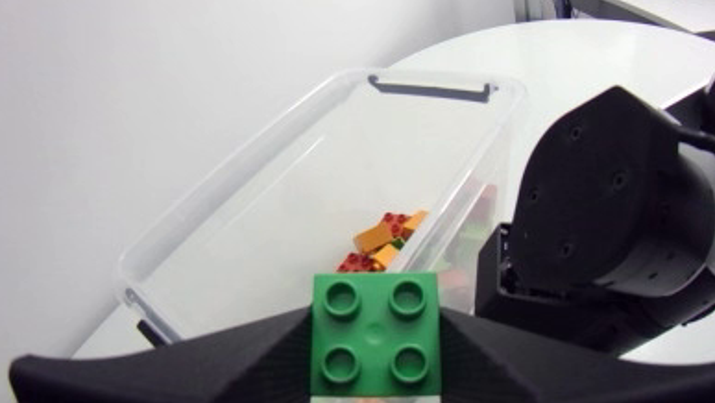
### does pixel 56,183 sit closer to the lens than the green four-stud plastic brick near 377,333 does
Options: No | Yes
No

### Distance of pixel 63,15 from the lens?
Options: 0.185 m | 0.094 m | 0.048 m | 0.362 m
0.362 m

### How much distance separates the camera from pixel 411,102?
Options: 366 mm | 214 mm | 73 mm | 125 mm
366 mm

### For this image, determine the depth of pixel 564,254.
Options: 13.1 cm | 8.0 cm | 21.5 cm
13.1 cm

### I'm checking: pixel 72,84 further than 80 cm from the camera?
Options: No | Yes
No

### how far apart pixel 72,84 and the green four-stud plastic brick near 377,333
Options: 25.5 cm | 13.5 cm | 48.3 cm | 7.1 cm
48.3 cm

